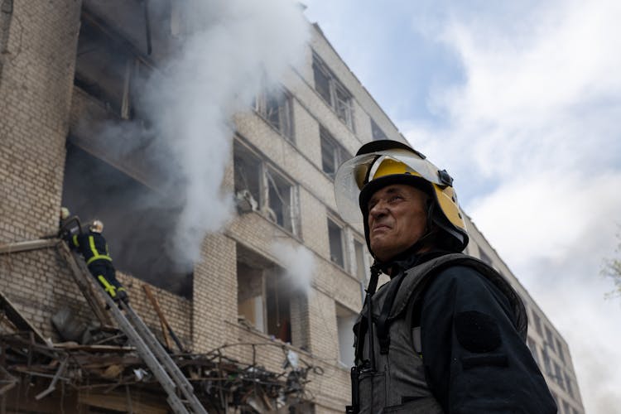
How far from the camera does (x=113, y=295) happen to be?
6801 millimetres

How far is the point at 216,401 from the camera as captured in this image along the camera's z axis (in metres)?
8.14

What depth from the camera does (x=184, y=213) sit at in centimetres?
973

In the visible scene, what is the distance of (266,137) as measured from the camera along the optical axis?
1342 cm

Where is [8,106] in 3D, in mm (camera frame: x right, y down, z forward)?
(-3725, -1242, 7227)

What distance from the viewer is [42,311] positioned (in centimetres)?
674

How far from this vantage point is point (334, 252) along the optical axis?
53.3 ft

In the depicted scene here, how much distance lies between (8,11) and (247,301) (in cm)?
676

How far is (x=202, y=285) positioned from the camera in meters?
9.60

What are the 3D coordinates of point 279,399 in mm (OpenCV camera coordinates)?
(-510, 3165, 9625)

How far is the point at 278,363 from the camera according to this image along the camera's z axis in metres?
10.9

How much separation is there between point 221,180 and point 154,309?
316cm

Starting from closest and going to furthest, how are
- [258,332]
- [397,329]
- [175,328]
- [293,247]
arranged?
[397,329], [175,328], [258,332], [293,247]

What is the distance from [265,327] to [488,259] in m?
20.5

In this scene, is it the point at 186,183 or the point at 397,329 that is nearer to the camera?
the point at 397,329

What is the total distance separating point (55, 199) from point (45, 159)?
1.79ft

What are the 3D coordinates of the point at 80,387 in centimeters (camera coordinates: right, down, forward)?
(-238, 187, 606)

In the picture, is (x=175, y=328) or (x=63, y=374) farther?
(x=175, y=328)

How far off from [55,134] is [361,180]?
6.33 m

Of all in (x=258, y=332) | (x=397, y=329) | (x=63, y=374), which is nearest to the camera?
(x=397, y=329)

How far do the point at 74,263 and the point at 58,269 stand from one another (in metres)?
0.21

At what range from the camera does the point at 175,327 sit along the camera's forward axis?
8.75 meters

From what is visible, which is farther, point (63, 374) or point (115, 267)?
point (115, 267)
